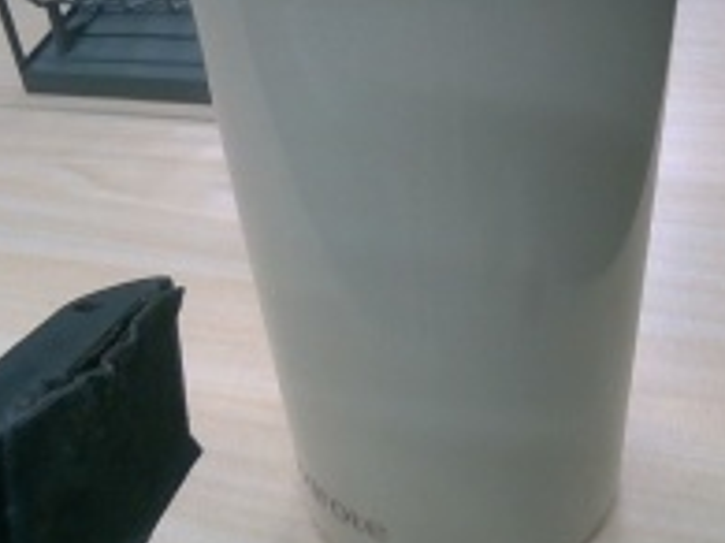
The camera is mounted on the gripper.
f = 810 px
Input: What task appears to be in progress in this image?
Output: The camera appears to be positioned close to a cup-like object, possibly in order to grasp it.
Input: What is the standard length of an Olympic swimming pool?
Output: An Olympic swimming pool is 50 metres long.
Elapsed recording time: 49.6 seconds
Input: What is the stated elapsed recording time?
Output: The stated elapsed recording time is 49.6 seconds.
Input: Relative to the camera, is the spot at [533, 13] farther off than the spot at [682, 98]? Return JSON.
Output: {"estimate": false}
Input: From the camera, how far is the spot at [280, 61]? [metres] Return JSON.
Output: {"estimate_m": 0.115}
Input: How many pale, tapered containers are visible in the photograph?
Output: There is one such container visible.
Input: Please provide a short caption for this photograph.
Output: A close view shows a pale, tapered container standing on a light wood-grain surface.
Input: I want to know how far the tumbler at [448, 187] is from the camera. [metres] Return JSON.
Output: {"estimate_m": 0.118}
